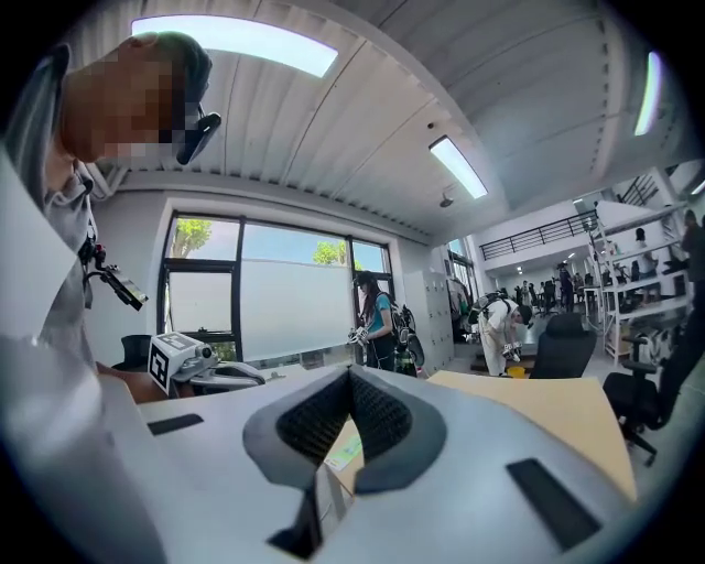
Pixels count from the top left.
> Of the spot at pixel column 231, row 375 and the spot at pixel column 500, row 349, which has the smaller depth?
the spot at pixel column 231, row 375
> Estimate how far from the lens the spot at pixel column 238, row 177 is.
approximately 4.7 feet
> what's the real distance the spot at pixel column 499, row 316 to the spot at pixel column 500, row 349
approximately 1.3 feet
> depth of the spot at pixel column 219, row 379
approximately 0.6 feet
> The spot at pixel column 499, row 316 vs the spot at pixel column 227, row 381, which is nearer the lens?
the spot at pixel column 227, row 381
> What is the depth value of the spot at pixel column 501, row 343?
approximately 4.5 feet
